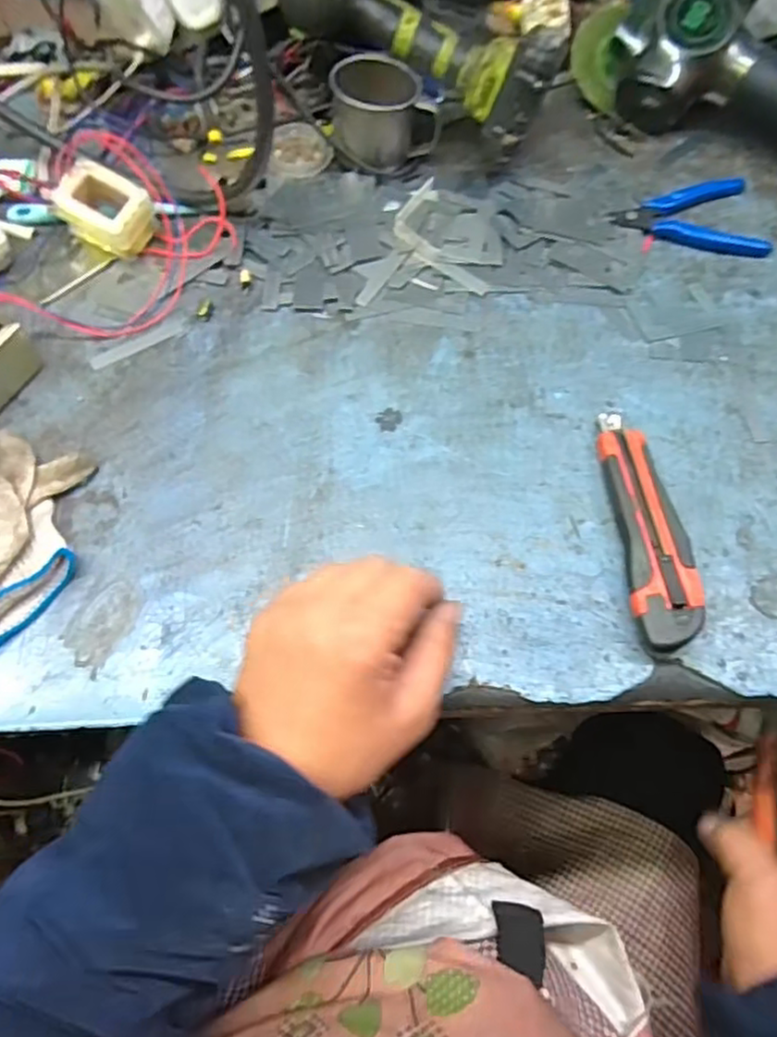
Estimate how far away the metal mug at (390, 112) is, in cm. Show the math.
Edge pixels: (383, 54), (383, 172)
True size across the line of sight ≈ 9.5 cm
Size in pixels = 172 − 54 = 118 px
Focal length ≈ 660 px
Depth = focal length × true size ÷ size in pixels = 660 × 9.5 ÷ 118 = 53.1 cm
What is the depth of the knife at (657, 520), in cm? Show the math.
Edge pixels: (617, 414), (669, 652)
True size across the line of sight ≈ 14.8 cm
Size in pixels = √((669 − 617)² + (652 − 414)²) = 244 px
Depth = focal length × true size ÷ size in pixels = 660 × 14.8 ÷ 244 = 40.0 cm
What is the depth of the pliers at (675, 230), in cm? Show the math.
Edge pixels: (611, 216), (773, 249)
True size across the line of sight ≈ 13.2 cm
Size in pixels = √((773 − 611)² + (249 − 216)²) = 165 px
Depth = focal length × true size ÷ size in pixels = 660 × 13.2 ÷ 165 = 52.8 cm
